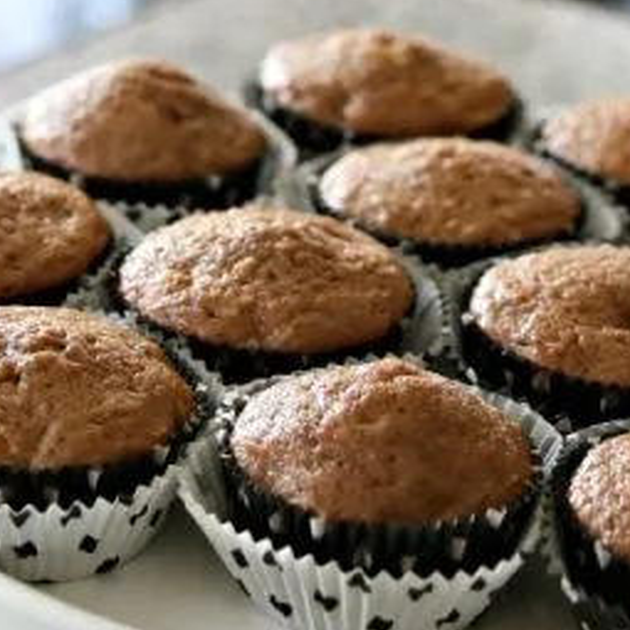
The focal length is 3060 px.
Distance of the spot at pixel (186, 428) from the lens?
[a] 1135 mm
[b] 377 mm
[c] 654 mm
c
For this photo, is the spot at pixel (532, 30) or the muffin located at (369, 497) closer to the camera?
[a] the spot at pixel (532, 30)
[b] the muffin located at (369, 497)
b
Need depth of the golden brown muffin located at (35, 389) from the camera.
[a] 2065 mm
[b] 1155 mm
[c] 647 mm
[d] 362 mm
c
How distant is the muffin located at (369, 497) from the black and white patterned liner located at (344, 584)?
18 mm
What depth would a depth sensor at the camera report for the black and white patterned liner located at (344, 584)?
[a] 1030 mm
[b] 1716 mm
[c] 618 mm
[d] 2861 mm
c
